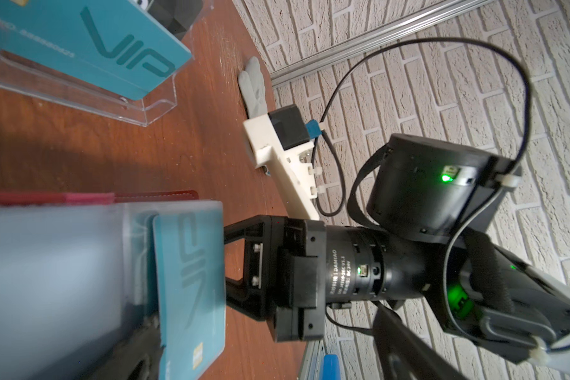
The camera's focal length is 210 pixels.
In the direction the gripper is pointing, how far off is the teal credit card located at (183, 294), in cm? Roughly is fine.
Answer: 1cm.
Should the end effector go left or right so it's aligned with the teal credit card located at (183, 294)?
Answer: Left.
